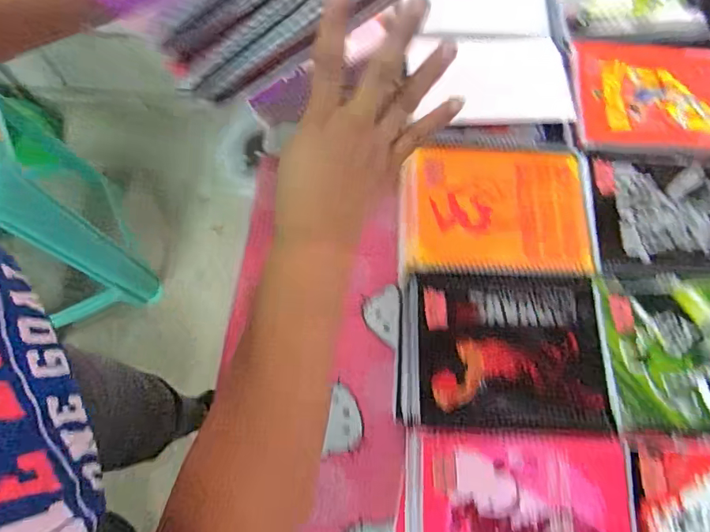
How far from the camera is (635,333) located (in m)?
0.513

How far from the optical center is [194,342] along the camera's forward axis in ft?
4.194

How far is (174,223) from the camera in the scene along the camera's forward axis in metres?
1.382

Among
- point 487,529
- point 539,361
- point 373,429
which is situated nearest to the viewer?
point 487,529

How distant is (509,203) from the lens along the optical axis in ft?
1.848

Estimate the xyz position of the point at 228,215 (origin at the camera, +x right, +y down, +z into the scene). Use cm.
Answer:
(-36.7, -14.6, 139.0)

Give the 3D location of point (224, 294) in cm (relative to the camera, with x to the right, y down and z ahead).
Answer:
(-36.5, 8.1, 134.1)

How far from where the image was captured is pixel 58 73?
1.363 m

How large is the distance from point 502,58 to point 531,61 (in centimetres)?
3.9

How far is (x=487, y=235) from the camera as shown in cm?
55.4

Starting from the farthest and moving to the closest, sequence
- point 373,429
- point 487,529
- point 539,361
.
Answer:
point 373,429 > point 539,361 > point 487,529

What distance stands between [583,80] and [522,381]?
40.7 cm

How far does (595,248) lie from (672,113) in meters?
0.225

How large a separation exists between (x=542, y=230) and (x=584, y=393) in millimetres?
183

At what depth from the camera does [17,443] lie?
0.773ft

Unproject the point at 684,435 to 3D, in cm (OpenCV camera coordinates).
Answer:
(33.3, 17.1, 48.3)

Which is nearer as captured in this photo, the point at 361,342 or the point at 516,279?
the point at 516,279

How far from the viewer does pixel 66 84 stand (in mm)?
1416

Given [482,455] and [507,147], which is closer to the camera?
[482,455]

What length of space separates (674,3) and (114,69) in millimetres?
1304

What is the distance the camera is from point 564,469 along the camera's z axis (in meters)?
0.470

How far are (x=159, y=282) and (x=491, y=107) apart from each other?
1.061 meters

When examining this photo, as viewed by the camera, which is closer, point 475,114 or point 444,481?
point 444,481
